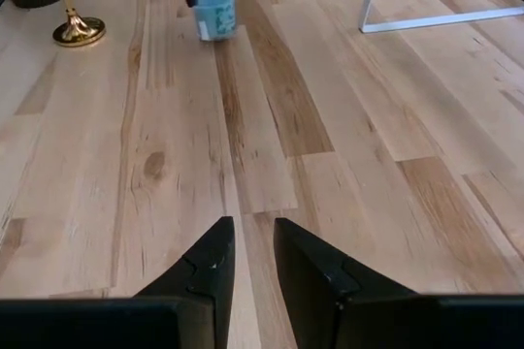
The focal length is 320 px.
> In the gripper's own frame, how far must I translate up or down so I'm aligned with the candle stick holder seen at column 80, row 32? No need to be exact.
up: 9 cm
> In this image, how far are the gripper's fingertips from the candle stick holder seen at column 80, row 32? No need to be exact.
42 cm
